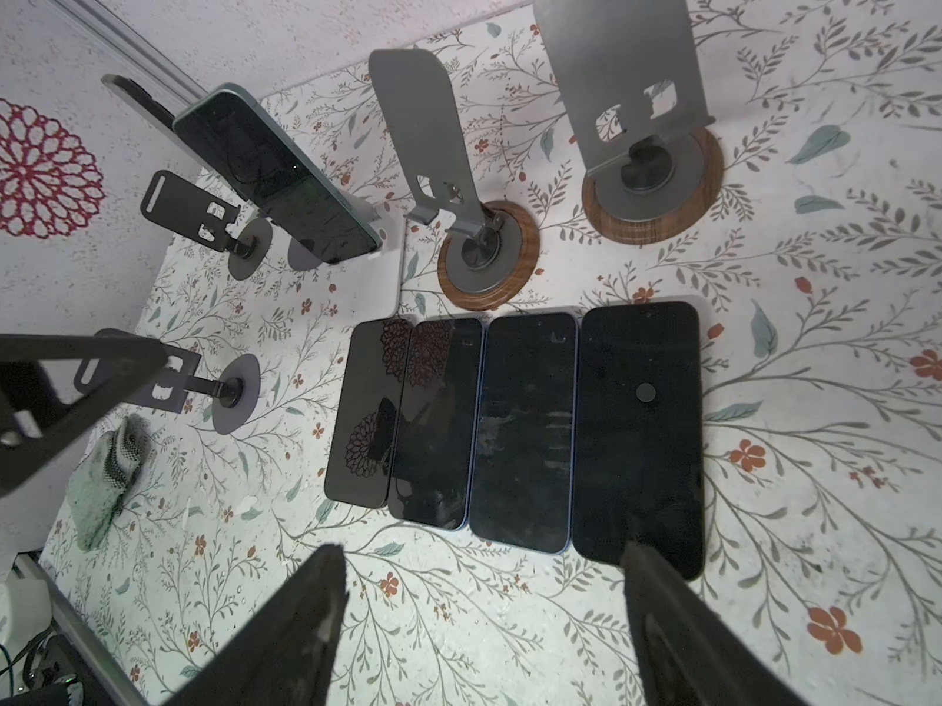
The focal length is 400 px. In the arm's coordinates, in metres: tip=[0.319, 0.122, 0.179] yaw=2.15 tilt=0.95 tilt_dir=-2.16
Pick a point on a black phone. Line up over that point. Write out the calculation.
Black phone: pixel (428, 493)
Spot straight below the gripper: (612, 533)
Offset right in the image ~ -0.128 m
Offset up in the image ~ 0.023 m
Image right, in the arm's axes = (cos(yaw), sin(yaw)) = (cos(2.15), sin(2.15)) = (-0.547, 0.837)
Image up, in the arm's axes = (-sin(yaw), cos(yaw)) = (-0.837, -0.547)
Move = offset right * image right + offset up * image up = -0.128 * (-0.547, 0.837) + 0.023 * (-0.837, -0.547) = (0.051, -0.120) m
Target = tip + move = (0.319, 0.122) + (0.051, -0.120) = (0.370, 0.002) m
Length of the move = sqrt(0.051**2 + (-0.120)**2) = 0.130 m
Already lined up (within 0.02 m)? 0.130 >= 0.02, so no
